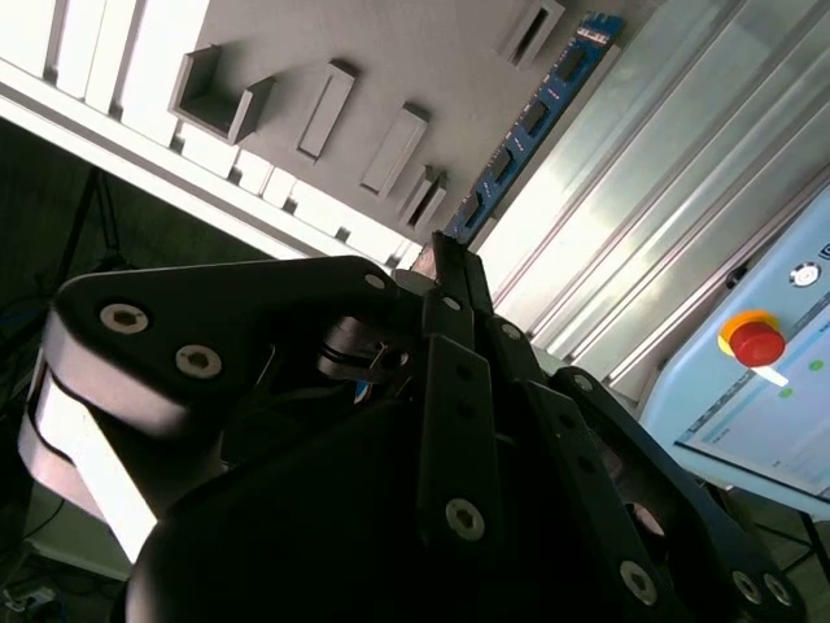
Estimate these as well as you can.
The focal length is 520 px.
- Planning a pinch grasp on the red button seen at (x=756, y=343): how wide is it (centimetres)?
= 2.9
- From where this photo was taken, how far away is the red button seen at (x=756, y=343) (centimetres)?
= 32.0
